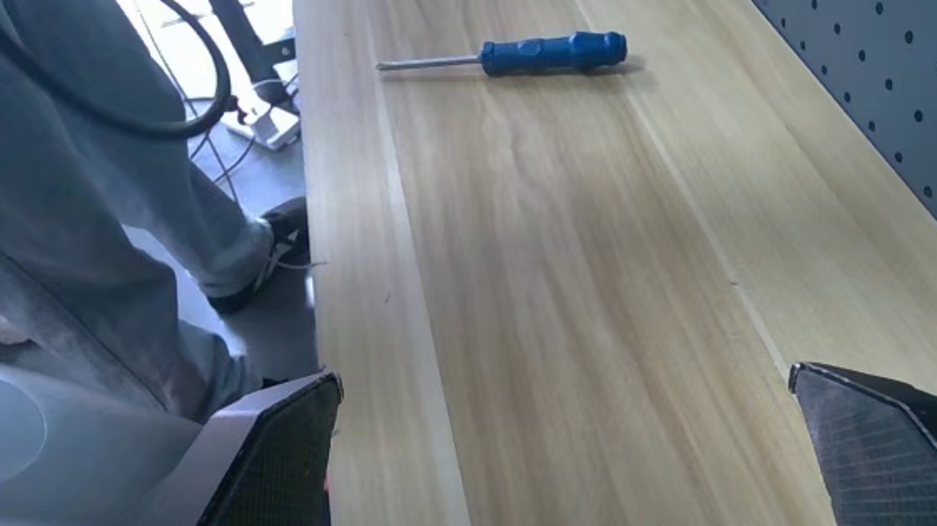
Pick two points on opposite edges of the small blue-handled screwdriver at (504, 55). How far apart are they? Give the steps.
True size ~ 15.5 cm
Edge pixels: (381, 63), (626, 49)
Size in the image = sqrt((626 - 381)**2 + (63 - 49)**2) = 245 px
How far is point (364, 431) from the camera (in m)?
0.279
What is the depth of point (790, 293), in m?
0.289
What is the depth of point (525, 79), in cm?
39.5
